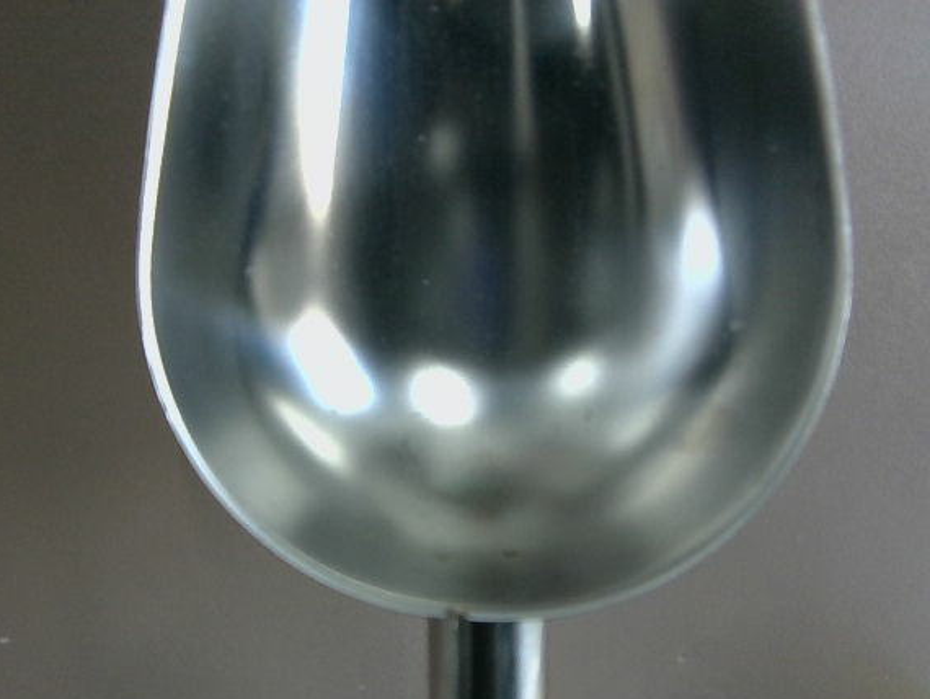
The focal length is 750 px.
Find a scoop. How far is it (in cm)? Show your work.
Position in the image: (496, 265)
Edges: (159, 391), (826, 391)
Apparent size = 826 − 159 = 667 px
Actual size ≈ 10.7 cm
Distance = focal length × actual size / apparent size = 750 × 10.7 / 667 = 12.0 cm
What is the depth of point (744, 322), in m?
0.12
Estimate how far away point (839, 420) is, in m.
0.21
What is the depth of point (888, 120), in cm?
17.7
